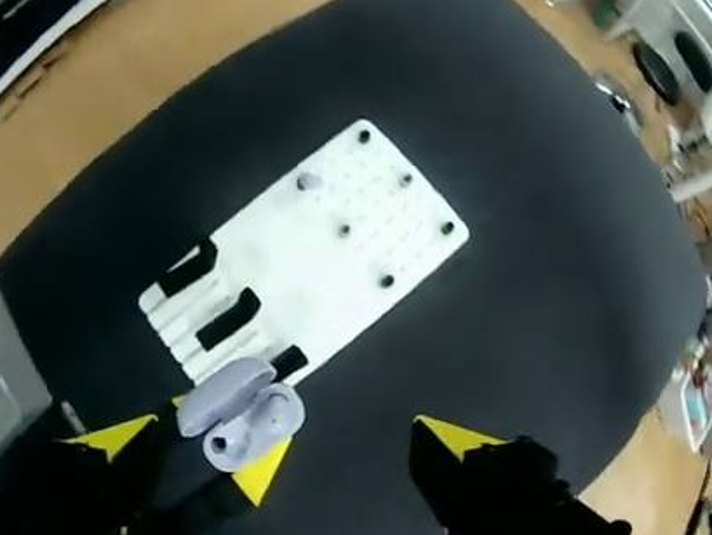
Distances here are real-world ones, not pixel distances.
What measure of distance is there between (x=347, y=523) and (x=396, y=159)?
37.0 centimetres

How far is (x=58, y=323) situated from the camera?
1.008 ft

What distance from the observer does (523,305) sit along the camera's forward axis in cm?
35.7

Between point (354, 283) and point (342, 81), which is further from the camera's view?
point (342, 81)

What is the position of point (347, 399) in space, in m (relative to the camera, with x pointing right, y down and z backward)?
(-0.006, 0.122, -0.327)

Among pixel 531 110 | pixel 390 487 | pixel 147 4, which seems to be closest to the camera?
pixel 390 487

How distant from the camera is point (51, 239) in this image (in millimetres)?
320

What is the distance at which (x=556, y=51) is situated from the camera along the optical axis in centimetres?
42.4

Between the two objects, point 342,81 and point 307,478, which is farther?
point 342,81

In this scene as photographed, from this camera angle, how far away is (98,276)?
0.32 metres

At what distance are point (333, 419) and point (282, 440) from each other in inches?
7.41

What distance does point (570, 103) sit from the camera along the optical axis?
408mm

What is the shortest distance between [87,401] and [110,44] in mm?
1667

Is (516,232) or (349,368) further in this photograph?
(516,232)

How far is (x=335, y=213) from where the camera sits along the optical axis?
34.5 centimetres

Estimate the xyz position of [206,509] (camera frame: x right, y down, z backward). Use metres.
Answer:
(-0.069, 0.118, -0.140)

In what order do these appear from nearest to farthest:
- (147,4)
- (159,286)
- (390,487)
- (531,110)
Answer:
(159,286), (390,487), (531,110), (147,4)

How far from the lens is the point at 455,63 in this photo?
39.5 cm

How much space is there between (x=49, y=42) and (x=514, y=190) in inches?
78.35

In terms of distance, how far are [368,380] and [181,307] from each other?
18.8cm

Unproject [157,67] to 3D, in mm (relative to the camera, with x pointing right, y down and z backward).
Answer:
(-755, -830, -1166)

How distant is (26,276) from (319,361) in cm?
36.6

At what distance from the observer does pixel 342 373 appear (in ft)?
1.08
